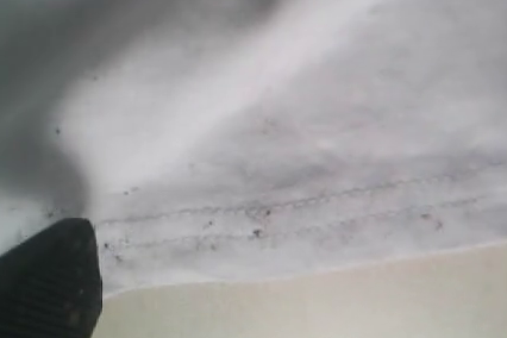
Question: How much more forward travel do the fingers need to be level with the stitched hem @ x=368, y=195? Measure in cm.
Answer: Around 3.0 cm forward.

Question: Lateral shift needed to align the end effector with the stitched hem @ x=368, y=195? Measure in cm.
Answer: 1.1 cm to the right, more or less.

